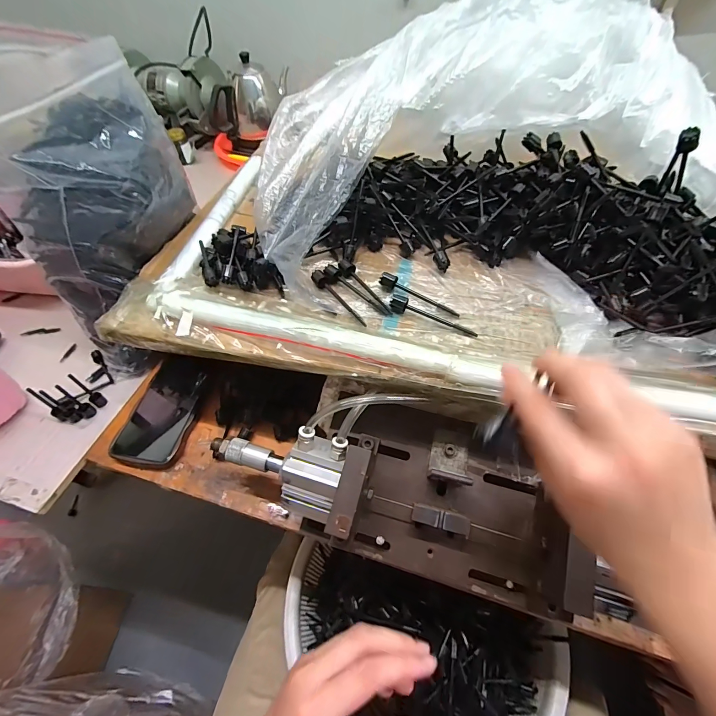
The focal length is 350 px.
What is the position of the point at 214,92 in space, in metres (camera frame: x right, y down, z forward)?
(-0.314, -0.583, 0.765)

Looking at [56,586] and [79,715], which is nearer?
[79,715]

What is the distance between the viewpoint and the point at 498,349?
31.5 centimetres

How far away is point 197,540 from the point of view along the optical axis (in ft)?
3.336

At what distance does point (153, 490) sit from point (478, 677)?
3.304ft

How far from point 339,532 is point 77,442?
0.360m

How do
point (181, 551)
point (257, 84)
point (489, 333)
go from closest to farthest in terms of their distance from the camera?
point (489, 333) → point (257, 84) → point (181, 551)

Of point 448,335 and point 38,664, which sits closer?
point 448,335

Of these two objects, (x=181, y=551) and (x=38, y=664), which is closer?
(x=38, y=664)

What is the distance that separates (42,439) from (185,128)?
75.9cm

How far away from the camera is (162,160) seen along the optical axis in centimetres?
38.5

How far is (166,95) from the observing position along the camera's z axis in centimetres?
81.5

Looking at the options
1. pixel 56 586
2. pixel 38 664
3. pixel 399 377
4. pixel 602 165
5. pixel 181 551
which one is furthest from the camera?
pixel 181 551

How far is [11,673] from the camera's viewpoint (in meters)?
0.589

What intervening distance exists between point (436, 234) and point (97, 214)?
370 mm

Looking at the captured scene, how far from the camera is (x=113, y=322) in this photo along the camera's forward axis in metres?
0.348

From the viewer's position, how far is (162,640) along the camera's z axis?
35.03 inches

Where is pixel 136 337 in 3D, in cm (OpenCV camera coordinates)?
(-21.8, -2.0, 34.3)

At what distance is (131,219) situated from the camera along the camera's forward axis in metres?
0.373

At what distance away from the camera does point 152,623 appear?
907 mm

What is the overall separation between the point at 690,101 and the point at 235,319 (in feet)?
1.567

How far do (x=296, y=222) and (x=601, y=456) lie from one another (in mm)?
313

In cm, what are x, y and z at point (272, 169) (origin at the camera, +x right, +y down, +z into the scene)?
(-9.4, -20.6, 38.1)
